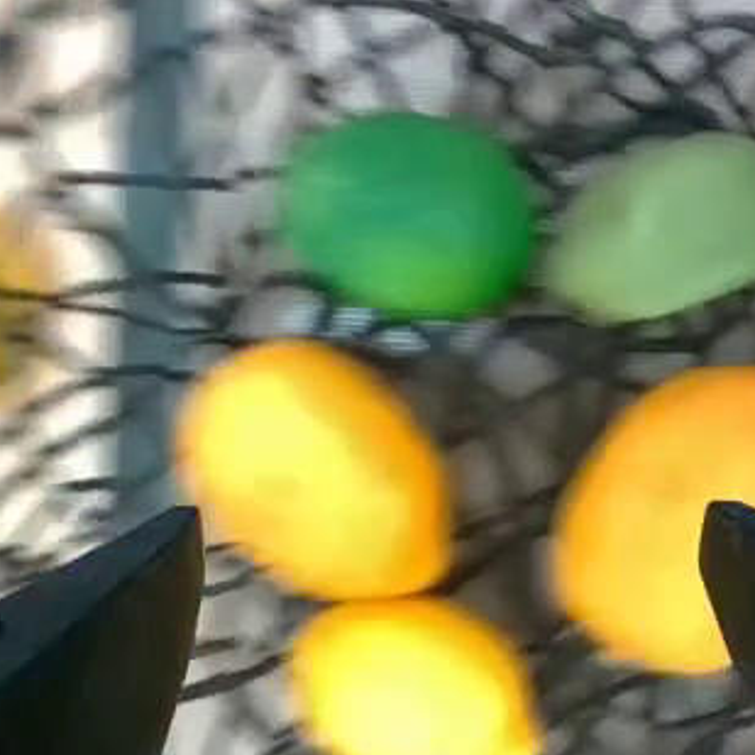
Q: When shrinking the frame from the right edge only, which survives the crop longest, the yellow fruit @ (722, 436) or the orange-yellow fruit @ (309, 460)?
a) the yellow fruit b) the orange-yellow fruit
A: b
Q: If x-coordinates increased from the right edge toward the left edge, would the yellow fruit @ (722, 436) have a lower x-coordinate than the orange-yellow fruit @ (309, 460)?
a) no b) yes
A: b
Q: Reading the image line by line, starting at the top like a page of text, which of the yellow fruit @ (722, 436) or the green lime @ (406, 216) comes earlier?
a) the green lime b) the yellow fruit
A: a
